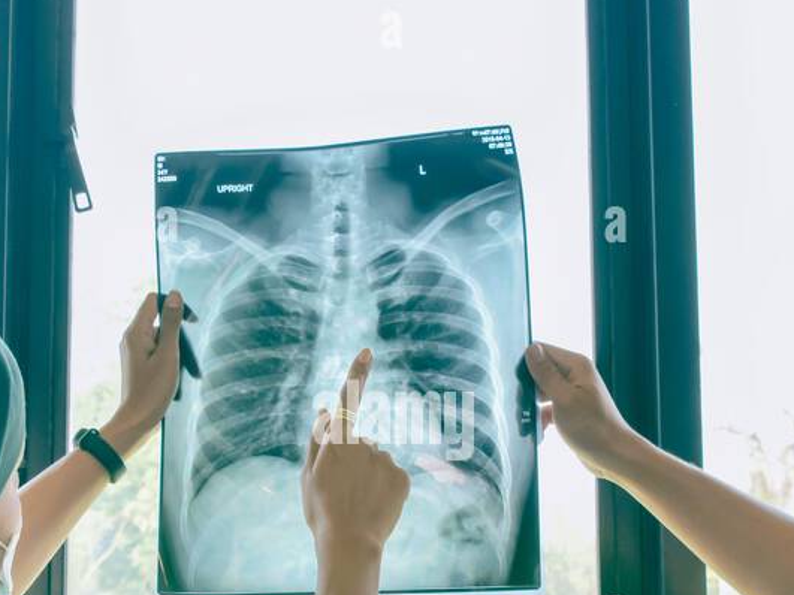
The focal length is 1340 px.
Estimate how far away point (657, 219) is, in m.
1.35
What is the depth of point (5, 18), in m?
1.40
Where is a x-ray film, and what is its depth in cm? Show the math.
Pixel: (304, 332)
Endpoints: (352, 142), (382, 585)
Apparent size = sqrt((382 - 352)^2 + (585 - 142)^2) = 444 px
Actual size: about 41.2 cm
Depth = focal length * actual size / apparent size = 1340 * 41.2 / 444 = 124.3 cm
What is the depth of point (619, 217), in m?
1.35
